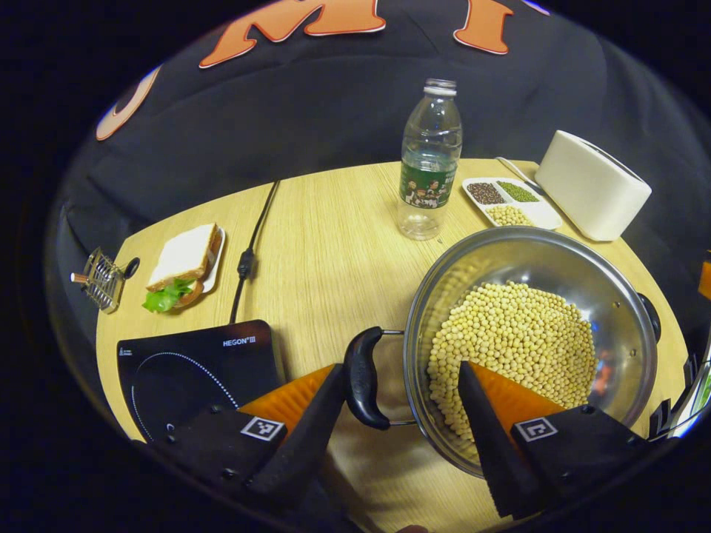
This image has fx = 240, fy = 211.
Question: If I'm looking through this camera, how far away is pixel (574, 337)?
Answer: 16.2 centimeters

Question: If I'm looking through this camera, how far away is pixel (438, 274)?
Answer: 16.9 centimeters

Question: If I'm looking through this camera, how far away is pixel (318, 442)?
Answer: 8.1 centimeters

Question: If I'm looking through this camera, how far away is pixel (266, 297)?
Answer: 25.6 centimeters

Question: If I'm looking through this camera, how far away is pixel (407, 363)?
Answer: 13.0 centimeters

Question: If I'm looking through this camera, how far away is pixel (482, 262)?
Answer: 20.1 centimeters

